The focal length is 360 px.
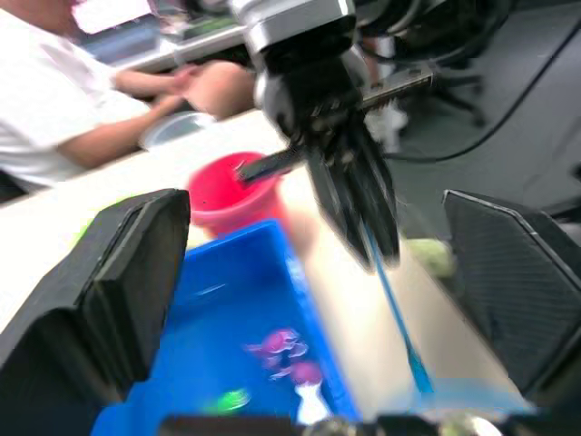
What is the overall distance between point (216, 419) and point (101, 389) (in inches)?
1.28

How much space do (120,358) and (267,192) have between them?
309 millimetres

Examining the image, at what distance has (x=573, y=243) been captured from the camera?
6.4 cm

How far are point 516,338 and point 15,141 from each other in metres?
1.06

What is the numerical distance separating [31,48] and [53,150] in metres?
0.23

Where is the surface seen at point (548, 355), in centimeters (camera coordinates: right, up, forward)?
(4.6, -2.5, 6.2)

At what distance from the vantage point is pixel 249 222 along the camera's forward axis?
372 millimetres

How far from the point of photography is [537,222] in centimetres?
6.9

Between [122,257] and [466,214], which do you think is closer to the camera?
[122,257]

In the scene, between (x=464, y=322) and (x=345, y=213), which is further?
(x=464, y=322)

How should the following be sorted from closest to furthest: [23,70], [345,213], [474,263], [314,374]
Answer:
[474,263] < [345,213] < [314,374] < [23,70]

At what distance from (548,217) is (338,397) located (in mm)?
177

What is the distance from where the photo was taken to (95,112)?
0.91 metres

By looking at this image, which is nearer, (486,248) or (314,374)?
(486,248)

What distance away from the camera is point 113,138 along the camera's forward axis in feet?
2.83

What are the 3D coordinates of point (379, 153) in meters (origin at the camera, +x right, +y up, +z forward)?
(0.047, 0.032, 0.188)

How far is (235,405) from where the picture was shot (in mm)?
276

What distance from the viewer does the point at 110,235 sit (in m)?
0.07

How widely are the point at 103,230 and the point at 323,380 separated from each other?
246 mm

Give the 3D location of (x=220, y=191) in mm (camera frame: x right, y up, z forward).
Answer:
(-80, 28, 420)

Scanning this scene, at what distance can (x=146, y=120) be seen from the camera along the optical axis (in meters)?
0.87

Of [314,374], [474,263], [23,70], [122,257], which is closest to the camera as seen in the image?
[122,257]

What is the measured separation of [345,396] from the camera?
8.24 inches
